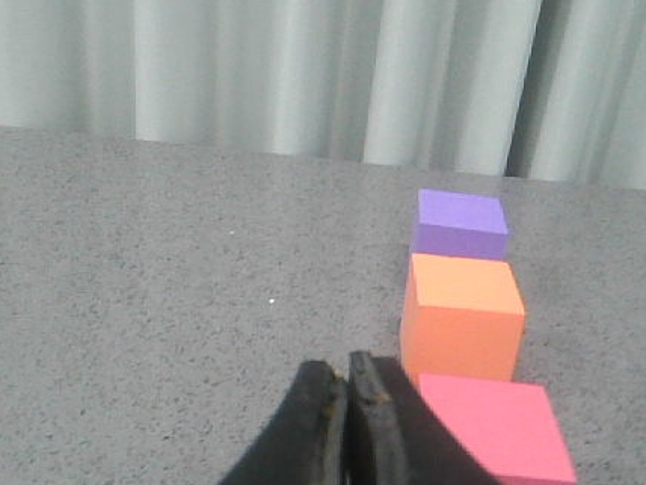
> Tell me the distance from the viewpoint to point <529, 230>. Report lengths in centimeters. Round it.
approx. 64 cm
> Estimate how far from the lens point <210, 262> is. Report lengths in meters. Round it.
approx. 0.54 m
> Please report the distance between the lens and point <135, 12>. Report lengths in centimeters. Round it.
approx. 70 cm
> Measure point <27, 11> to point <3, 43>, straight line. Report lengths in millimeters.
approx. 37 mm
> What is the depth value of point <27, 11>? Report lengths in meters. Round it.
approx. 0.71 m
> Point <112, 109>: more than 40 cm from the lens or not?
yes
